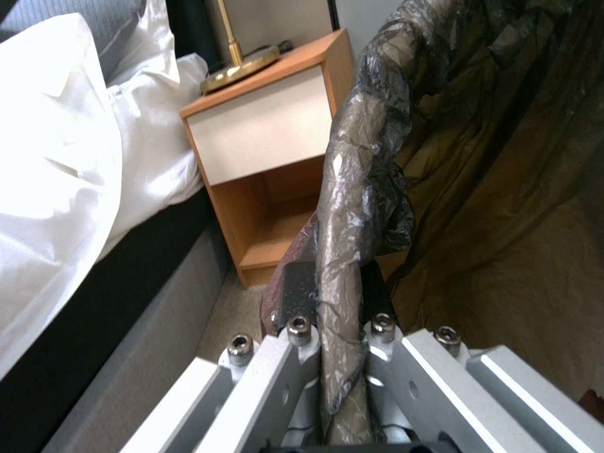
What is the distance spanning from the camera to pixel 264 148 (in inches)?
27.98

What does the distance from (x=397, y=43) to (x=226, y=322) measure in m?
0.742

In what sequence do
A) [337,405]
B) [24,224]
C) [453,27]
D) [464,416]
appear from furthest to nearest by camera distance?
[24,224] → [453,27] → [337,405] → [464,416]

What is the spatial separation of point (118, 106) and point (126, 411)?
0.442 m

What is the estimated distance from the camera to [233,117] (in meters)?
0.696

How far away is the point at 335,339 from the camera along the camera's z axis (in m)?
0.101

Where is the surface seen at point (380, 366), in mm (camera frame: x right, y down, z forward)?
(26, 33, 99)

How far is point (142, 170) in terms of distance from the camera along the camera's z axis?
646 mm

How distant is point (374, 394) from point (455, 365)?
3.1 centimetres

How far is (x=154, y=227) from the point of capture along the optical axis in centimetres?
66.6

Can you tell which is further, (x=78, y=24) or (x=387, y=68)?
(x=78, y=24)

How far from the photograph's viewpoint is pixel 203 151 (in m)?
0.754

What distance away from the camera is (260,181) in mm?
1010

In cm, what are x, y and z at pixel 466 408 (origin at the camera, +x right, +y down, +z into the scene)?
(3.8, 3.0, 6.9)

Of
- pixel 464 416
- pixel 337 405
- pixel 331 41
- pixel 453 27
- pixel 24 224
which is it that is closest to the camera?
pixel 464 416

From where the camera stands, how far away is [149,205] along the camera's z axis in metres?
0.646

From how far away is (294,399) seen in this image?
0.093m

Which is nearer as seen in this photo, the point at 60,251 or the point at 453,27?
the point at 453,27

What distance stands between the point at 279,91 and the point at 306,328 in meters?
0.595

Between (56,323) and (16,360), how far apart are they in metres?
0.065

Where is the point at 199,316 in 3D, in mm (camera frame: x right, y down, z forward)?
(-251, 163, 761)

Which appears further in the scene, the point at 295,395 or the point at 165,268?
the point at 165,268

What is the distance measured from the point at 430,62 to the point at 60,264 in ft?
1.718
